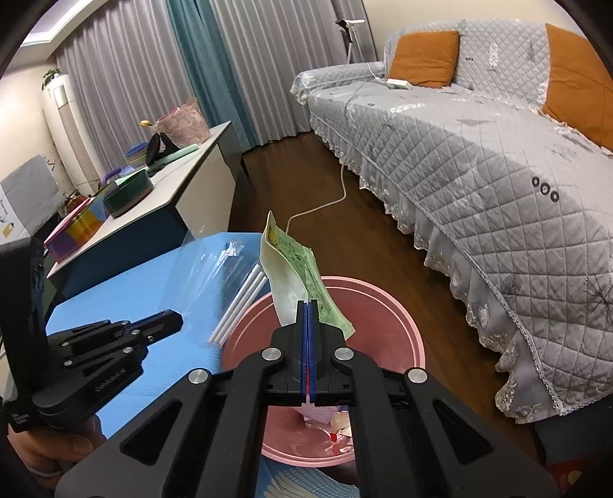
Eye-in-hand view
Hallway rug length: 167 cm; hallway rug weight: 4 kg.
Q: Looking at this photo, is the spot at pixel 383,307 or pixel 250,385 farther from where the picture was taken?
A: spot at pixel 383,307
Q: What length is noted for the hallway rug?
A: 167 cm
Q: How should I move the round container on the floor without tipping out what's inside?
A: Hold it by the rim on both sides and keep it level as you lift.
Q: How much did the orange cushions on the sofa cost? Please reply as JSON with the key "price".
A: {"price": "can't tell from the photo"}
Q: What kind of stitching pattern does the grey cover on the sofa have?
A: It is quilted in a diamond-shaped grid.
